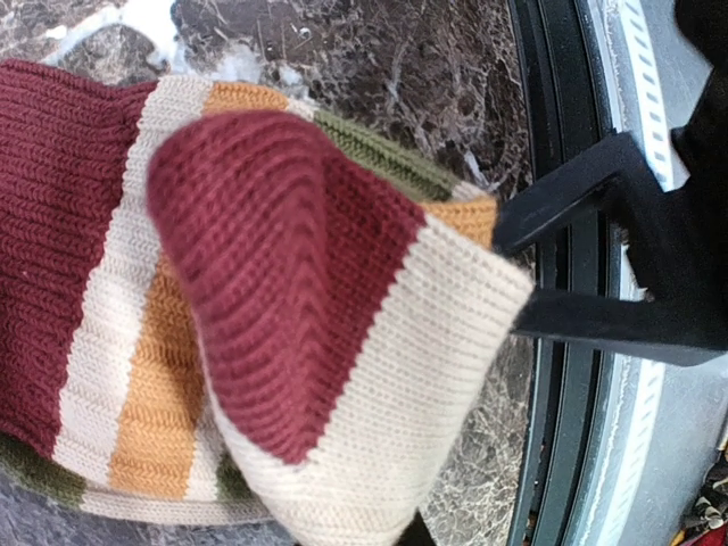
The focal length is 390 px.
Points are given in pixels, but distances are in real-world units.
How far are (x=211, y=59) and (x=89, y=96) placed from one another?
28 mm

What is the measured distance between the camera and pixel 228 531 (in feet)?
0.28

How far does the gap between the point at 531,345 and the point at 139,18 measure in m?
0.15

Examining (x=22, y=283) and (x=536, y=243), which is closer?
(x=22, y=283)

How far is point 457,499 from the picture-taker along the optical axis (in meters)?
0.12

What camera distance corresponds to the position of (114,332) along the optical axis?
0.06 metres

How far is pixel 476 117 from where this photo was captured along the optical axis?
0.344 feet

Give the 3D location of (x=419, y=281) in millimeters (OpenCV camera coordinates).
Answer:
(9, 1, 51)

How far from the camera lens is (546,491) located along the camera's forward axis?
0.222ft

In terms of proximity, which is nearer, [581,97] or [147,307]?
[147,307]

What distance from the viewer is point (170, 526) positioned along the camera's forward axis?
0.210 ft

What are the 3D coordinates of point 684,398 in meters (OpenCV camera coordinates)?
(0.242, 0.091, 0.205)

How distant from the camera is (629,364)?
0.489 ft

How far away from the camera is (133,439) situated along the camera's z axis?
6.4 cm

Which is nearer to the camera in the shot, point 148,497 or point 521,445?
point 148,497

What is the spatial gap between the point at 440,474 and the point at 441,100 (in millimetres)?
113

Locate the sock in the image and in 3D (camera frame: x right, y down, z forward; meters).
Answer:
[296,296], at (-0.007, 0.003, 0.045)

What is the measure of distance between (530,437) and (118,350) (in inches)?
5.37
